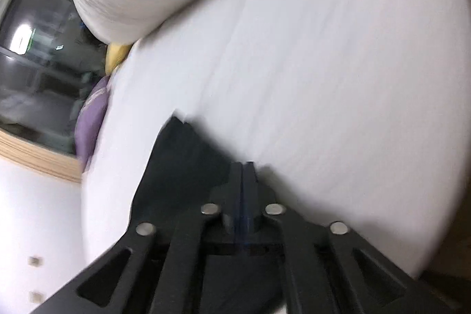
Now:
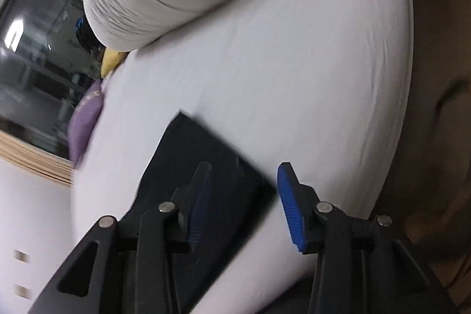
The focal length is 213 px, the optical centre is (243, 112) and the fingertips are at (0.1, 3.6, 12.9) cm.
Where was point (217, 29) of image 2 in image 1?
[220, 6]
